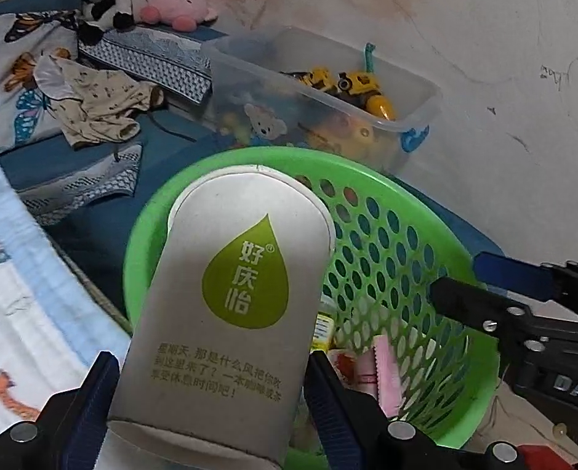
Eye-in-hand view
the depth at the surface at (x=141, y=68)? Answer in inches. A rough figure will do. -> 36 in
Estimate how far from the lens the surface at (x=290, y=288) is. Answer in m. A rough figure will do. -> 0.11 m
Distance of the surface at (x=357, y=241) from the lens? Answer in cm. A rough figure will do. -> 37 cm
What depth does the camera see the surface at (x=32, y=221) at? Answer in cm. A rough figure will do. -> 23 cm
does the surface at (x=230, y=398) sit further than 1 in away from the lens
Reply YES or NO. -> YES
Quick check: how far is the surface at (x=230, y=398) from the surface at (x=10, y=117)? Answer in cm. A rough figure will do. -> 99 cm
